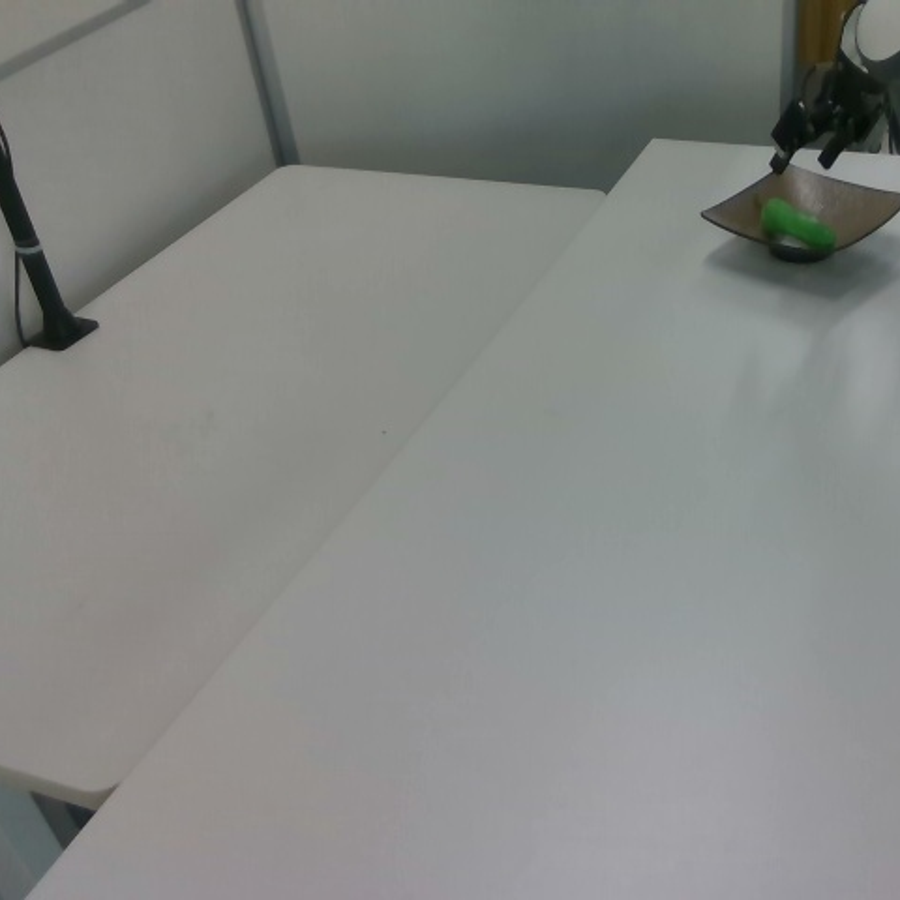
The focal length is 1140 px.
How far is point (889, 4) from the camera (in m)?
1.16
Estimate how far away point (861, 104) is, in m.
1.36
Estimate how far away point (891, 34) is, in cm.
115.6
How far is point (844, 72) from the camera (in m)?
1.34
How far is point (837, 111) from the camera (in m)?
1.39
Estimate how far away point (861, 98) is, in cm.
135.3
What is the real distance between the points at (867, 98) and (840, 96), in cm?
3.1
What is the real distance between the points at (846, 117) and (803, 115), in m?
0.08
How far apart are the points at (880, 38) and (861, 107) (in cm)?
20.1
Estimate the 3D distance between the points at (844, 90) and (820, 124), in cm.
5.9
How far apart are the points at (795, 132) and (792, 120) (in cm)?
1.4
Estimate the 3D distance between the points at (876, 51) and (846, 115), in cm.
23.6
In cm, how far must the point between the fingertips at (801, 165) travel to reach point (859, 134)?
8.2
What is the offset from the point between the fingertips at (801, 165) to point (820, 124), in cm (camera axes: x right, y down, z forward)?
0.8, -3.1, -7.9
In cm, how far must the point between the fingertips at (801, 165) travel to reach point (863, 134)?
8.6
